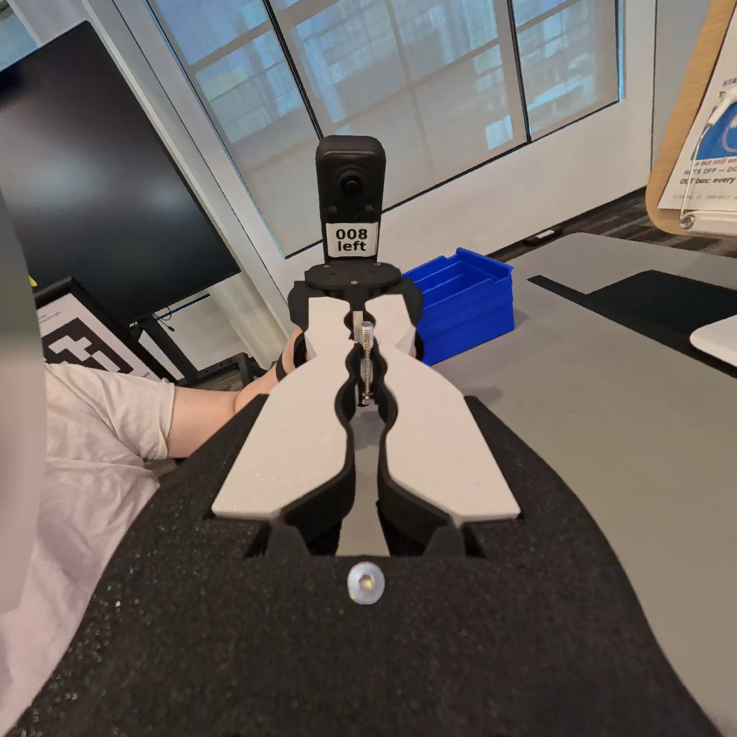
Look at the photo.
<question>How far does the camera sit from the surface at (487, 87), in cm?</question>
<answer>236.1</answer>
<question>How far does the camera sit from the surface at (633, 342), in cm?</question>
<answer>36.6</answer>
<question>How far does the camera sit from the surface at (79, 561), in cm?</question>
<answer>29.7</answer>
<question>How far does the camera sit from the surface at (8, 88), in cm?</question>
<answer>114.4</answer>
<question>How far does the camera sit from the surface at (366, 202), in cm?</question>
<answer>21.6</answer>
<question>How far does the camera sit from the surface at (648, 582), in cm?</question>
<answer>19.9</answer>
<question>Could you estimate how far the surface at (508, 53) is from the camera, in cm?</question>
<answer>227.4</answer>
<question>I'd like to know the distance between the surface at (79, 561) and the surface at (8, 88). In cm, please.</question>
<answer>182.4</answer>
